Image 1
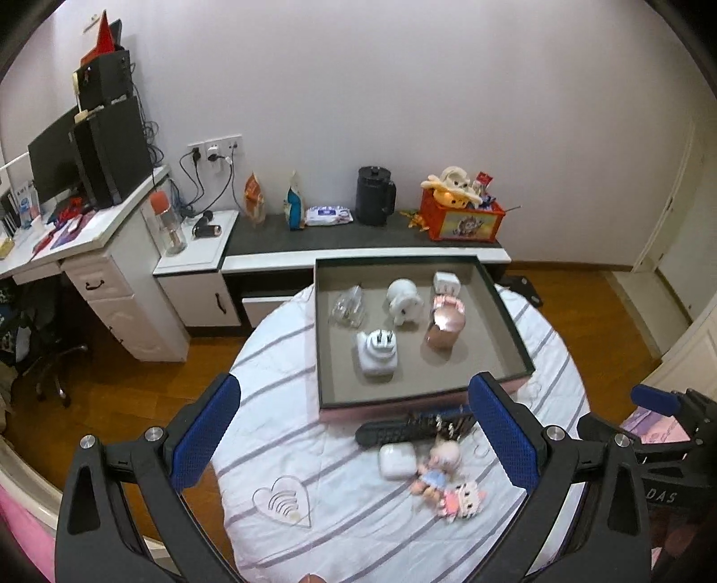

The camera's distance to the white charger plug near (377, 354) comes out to 32.0 centimetres.
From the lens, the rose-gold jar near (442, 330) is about 34.2 centimetres away.
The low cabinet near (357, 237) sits 106.7 centimetres from the camera.
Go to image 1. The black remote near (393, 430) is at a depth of 27.1 centimetres.
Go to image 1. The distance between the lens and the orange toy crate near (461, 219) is 102.4 centimetres.
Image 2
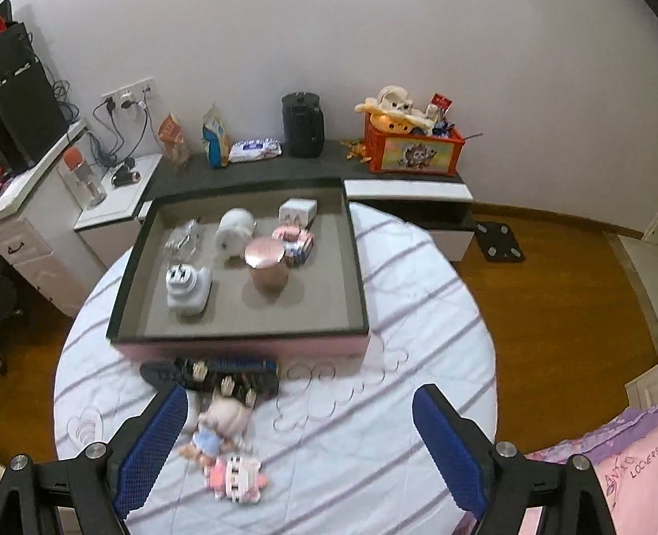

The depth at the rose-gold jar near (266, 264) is 32.1 centimetres.
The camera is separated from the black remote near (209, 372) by 26.2 centimetres.
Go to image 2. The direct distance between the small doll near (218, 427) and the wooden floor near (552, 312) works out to 147.1 centimetres.
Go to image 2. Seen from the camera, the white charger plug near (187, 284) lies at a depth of 31.1 centimetres.
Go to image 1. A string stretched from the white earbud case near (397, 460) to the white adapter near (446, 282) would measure 27.3 centimetres.
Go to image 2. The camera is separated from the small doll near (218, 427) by 23.7 centimetres.
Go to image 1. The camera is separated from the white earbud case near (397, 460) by 26.2 centimetres.
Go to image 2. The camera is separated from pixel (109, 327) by 26.7 centimetres.
